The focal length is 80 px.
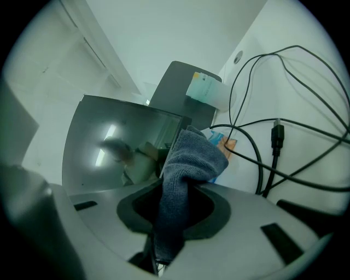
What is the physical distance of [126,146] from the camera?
0.136 meters

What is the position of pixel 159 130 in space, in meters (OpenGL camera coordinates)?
(-0.024, 0.011, -0.133)

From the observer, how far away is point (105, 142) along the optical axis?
0.461 feet

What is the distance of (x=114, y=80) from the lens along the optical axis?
2265 mm

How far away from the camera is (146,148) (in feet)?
0.434

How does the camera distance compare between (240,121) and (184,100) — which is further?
(184,100)

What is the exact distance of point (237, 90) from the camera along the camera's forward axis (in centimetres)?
18.2

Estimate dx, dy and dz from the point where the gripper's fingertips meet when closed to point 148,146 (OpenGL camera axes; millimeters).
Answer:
(-36, 38, -26)

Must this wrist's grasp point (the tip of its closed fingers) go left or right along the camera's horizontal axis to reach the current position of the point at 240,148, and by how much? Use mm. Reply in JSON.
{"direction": "right", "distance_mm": 133}

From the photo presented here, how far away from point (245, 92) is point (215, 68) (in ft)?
4.021

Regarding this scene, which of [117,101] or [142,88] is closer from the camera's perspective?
[117,101]

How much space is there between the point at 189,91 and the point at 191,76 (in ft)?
0.461

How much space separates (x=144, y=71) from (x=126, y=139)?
6.783 ft

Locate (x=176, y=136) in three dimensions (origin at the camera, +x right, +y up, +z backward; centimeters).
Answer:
(0.2, 0.2, -12.8)

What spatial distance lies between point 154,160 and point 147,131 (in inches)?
1.94

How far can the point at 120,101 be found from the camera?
5.79 inches

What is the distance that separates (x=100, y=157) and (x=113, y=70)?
10.725 ft

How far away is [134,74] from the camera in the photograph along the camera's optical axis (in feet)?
5.391

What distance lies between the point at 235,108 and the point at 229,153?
126 millimetres

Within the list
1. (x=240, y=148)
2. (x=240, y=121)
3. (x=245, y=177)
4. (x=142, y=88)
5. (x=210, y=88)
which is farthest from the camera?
(x=142, y=88)

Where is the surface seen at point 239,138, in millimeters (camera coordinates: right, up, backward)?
(132, -2, -142)

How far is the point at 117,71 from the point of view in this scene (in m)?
1.853

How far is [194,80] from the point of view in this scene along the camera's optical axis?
189 mm

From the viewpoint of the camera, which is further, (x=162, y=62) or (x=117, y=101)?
(x=162, y=62)

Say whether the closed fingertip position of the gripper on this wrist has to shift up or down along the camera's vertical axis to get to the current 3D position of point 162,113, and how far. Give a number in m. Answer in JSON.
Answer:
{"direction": "up", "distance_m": 0.094}

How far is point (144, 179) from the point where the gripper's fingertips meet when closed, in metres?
0.054

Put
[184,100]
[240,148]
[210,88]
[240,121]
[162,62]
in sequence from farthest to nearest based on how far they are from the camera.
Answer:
[162,62]
[184,100]
[210,88]
[240,121]
[240,148]
